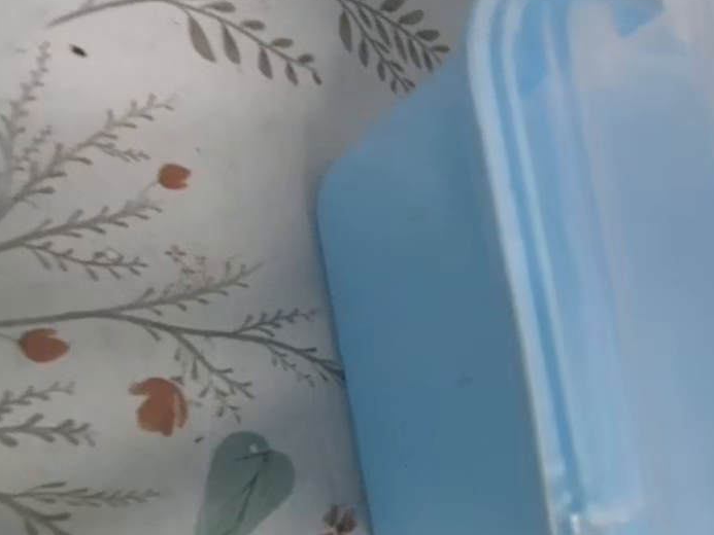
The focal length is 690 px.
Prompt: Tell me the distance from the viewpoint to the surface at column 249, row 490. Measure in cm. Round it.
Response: 15

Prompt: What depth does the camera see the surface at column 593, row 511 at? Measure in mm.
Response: 96

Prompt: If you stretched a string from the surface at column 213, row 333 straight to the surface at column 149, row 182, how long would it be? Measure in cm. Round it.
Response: 3

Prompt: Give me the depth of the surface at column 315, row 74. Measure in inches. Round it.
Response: 7

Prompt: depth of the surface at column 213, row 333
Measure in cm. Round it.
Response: 15

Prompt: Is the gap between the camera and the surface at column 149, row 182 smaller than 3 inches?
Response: no

